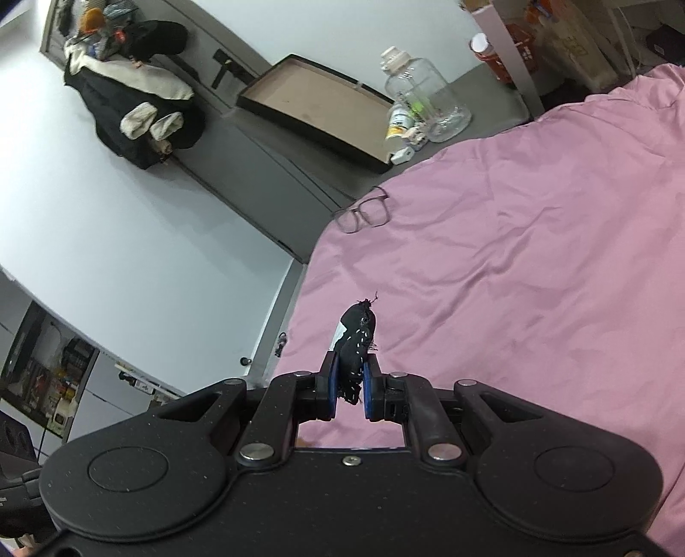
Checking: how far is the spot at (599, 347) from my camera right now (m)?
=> 0.193 m
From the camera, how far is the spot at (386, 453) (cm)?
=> 5.8 cm
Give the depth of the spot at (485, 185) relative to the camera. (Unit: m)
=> 0.397 m
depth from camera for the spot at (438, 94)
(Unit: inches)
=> 21.6 in
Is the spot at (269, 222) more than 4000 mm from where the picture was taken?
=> no
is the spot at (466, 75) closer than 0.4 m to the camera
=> no
